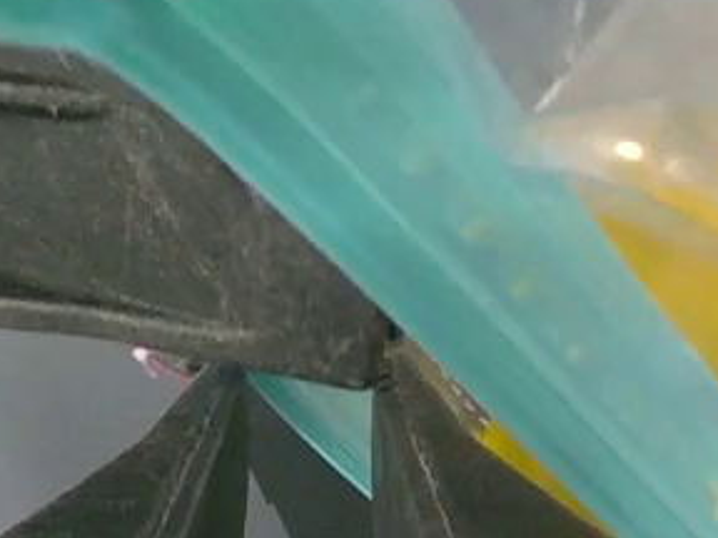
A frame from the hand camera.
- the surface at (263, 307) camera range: 10.1 centimetres
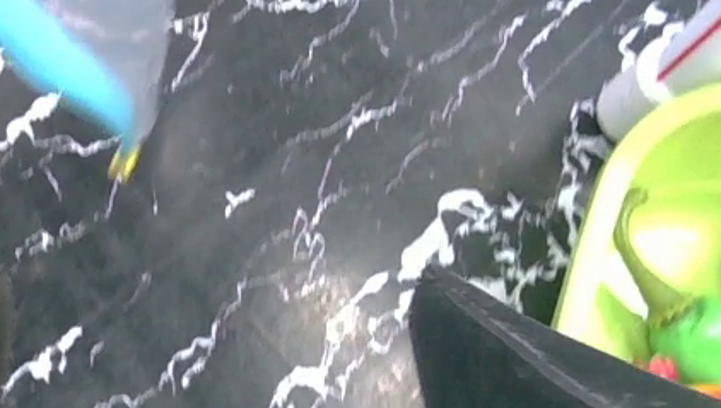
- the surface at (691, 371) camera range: 30.2 centimetres
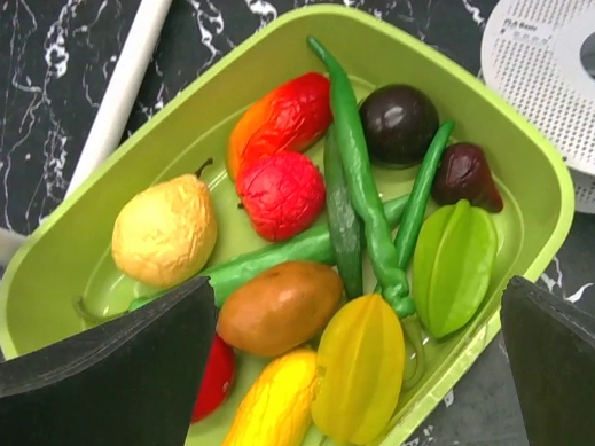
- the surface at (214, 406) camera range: 34.3 centimetres
